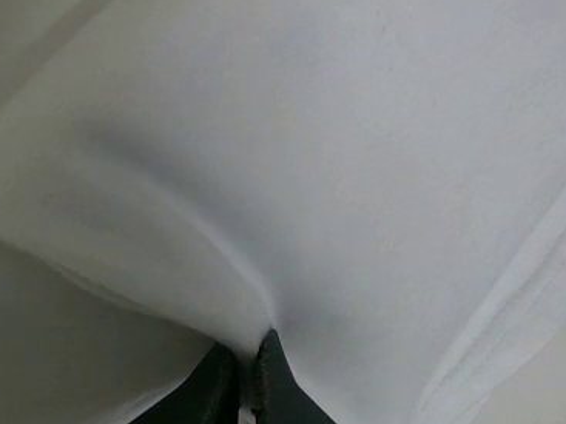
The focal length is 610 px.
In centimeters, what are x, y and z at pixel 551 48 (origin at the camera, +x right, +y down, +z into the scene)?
(8.2, -5.0, 19.2)

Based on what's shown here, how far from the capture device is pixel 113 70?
0.366ft

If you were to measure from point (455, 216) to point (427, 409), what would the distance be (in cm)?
7.9

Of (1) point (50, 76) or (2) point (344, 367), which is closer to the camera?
(1) point (50, 76)

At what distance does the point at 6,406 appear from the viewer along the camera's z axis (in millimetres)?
118

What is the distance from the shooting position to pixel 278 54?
5.22 inches

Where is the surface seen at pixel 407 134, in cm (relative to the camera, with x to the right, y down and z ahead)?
(3.3, -2.0, 16.5)

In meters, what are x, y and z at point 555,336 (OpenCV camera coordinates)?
(0.117, 0.054, 0.257)

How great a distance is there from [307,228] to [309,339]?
36 mm

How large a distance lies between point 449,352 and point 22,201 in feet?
0.53

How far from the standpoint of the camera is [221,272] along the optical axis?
0.461ft

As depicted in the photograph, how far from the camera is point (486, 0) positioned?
0.552ft

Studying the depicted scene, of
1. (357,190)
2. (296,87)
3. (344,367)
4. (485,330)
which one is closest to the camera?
(296,87)

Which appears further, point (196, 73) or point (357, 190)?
point (357, 190)

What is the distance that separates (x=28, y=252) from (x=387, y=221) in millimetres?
98

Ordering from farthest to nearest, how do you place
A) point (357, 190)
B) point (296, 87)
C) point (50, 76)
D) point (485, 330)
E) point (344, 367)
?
point (485, 330) → point (344, 367) → point (357, 190) → point (296, 87) → point (50, 76)

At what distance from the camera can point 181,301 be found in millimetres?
135

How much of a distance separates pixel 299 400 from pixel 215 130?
60 millimetres

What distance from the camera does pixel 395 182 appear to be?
0.552 ft

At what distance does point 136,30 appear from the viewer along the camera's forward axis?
0.368 feet

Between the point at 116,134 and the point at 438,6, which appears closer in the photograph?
the point at 116,134

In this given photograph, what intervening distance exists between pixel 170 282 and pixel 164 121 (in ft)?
0.12

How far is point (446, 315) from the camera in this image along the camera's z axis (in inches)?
8.08
